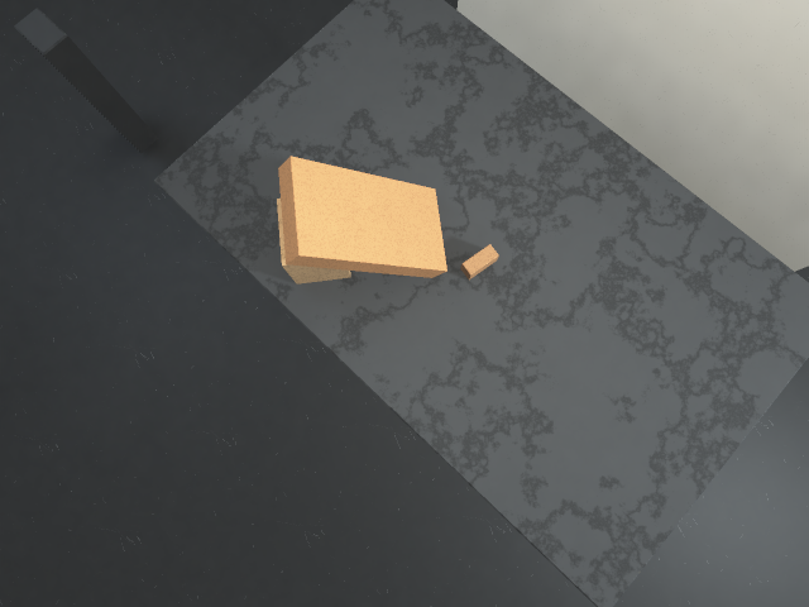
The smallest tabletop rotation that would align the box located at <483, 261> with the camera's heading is 58 deg.
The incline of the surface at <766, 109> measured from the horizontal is 90 deg.
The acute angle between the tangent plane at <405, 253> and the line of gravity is 52 deg.
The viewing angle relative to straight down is 13 deg.
